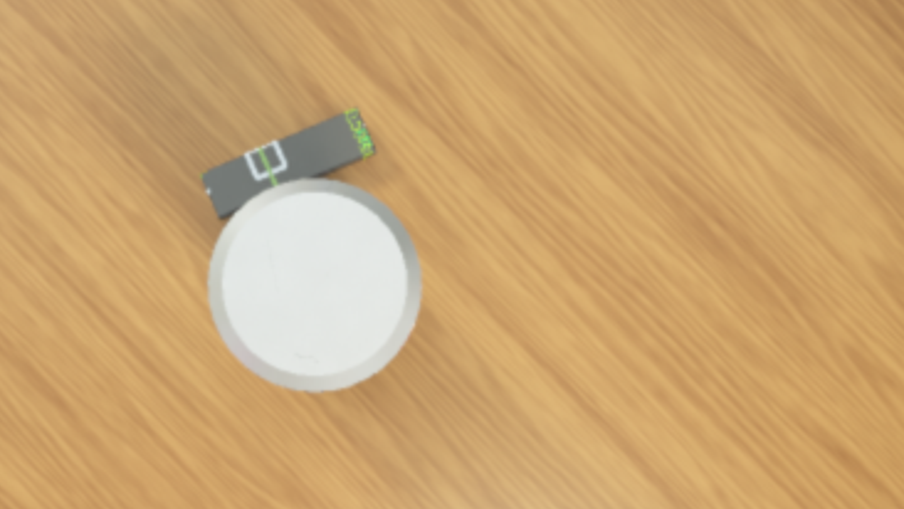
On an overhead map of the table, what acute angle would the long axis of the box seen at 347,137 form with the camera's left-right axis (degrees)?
Approximately 24 degrees

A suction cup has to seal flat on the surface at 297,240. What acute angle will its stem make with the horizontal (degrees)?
Approximately 90 degrees

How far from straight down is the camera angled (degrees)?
Approximately 8 degrees

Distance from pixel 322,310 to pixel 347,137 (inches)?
Approximately 6 inches

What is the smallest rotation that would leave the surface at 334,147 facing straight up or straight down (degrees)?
Approximately 0 degrees

